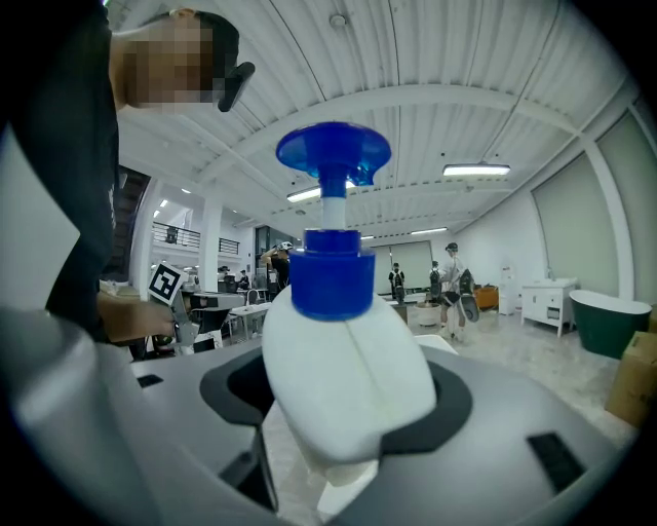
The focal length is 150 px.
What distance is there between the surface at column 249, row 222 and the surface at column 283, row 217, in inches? 219.1 in
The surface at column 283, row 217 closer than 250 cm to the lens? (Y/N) N
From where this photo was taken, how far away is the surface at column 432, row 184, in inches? 96.7 in
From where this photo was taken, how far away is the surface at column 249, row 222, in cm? 799.4 cm
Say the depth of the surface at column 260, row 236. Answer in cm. 879.4 cm
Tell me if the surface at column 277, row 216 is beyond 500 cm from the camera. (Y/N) N
